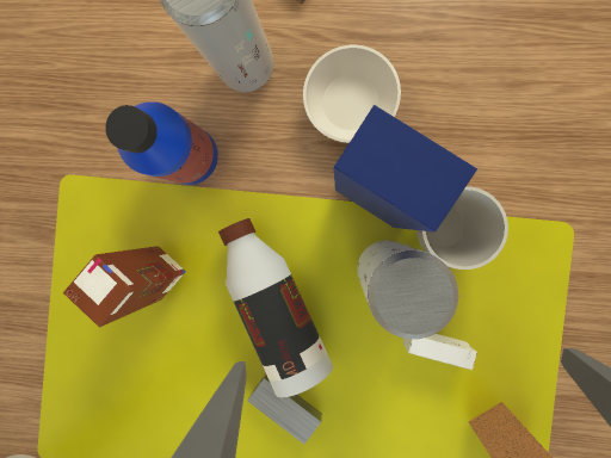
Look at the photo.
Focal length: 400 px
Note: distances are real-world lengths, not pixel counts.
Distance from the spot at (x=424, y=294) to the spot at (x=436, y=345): 12.5 cm
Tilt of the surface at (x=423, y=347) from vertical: 90 deg
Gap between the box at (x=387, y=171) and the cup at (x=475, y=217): 0.5 cm
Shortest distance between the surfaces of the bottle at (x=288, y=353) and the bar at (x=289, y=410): 0.4 cm
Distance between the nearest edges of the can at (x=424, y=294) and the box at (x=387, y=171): 1.2 cm
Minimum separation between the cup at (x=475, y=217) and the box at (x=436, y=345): 6.7 cm
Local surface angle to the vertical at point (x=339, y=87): 90 deg
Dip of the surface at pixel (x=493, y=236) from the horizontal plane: 87 deg
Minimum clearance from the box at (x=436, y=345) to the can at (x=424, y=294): 2.9 cm
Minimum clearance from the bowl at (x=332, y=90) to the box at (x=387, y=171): 0.6 cm
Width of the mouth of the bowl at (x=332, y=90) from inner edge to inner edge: 7.8 cm
